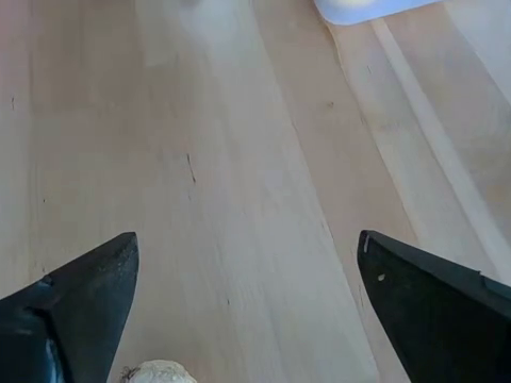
> Is the separation between the whitish garlic bulb at pixel (x=151, y=367) and the tool tip below 200 millimetres?
yes
